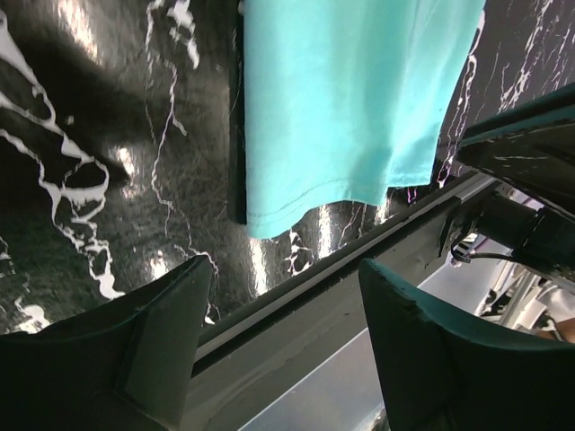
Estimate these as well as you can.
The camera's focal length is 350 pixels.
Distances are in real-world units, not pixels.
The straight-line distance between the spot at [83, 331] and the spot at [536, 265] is 0.516 m.
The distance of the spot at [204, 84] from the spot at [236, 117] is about 0.026 m.
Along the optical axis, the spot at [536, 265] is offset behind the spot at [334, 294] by 0.089 m.
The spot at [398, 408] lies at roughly 0.096 m from the camera.
